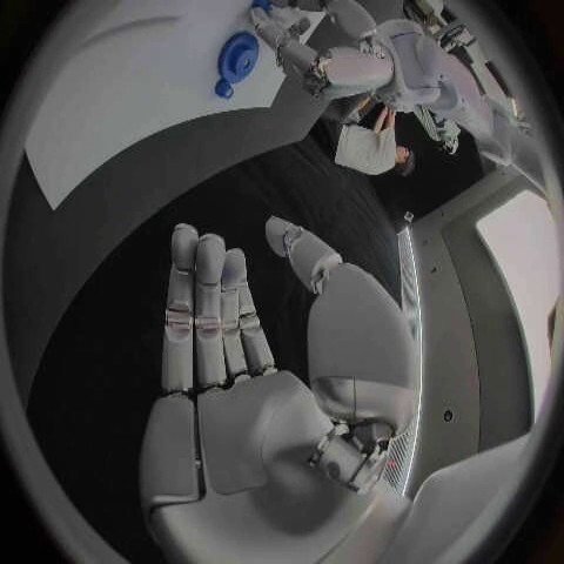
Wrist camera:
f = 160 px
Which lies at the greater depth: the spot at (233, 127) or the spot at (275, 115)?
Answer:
the spot at (275, 115)
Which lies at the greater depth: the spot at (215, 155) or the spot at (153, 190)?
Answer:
the spot at (215, 155)
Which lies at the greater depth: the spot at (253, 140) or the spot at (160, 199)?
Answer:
the spot at (253, 140)
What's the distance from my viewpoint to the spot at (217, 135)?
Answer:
about 235 mm
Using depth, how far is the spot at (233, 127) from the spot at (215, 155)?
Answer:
about 61 mm
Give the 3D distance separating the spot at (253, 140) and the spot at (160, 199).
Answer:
about 268 mm
